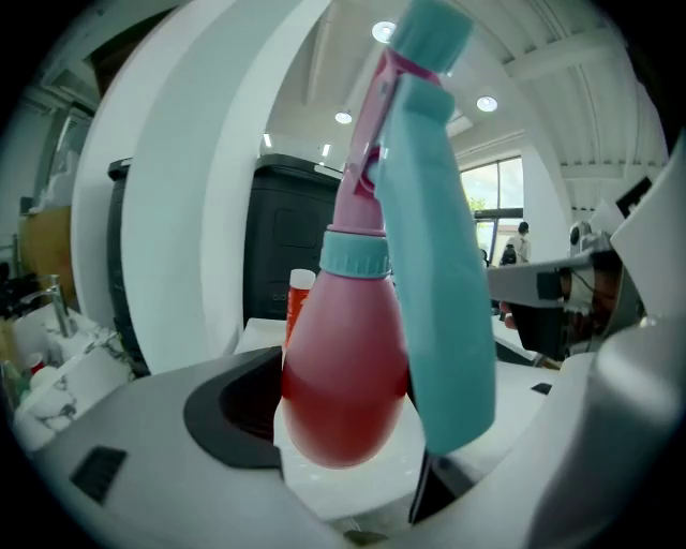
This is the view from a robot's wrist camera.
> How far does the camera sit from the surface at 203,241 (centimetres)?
Estimated at 21.8 centimetres.
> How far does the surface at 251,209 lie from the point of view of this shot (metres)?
I'd estimate 0.480 metres.
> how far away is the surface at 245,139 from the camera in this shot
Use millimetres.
Roughly 283 millimetres.
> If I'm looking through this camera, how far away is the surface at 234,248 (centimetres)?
Maybe 37.0 centimetres.
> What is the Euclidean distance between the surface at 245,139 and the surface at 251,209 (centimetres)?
Approximately 23.5 centimetres.
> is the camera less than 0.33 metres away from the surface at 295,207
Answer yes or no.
No.
